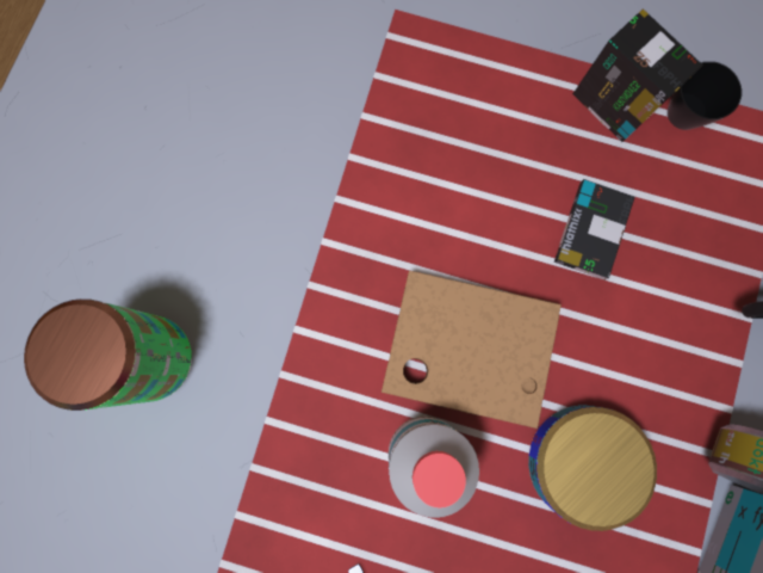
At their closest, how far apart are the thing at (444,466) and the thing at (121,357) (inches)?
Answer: 6.4
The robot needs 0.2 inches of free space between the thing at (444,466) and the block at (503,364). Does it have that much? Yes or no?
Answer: Yes
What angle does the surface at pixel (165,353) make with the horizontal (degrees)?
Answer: 90
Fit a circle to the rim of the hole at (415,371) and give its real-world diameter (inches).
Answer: 0.7
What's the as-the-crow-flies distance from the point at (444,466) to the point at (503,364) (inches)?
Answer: 4.9
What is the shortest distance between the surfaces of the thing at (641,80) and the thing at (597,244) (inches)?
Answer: 1.7
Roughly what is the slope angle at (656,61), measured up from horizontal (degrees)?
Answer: 0
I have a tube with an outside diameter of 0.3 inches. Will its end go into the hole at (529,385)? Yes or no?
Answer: Yes
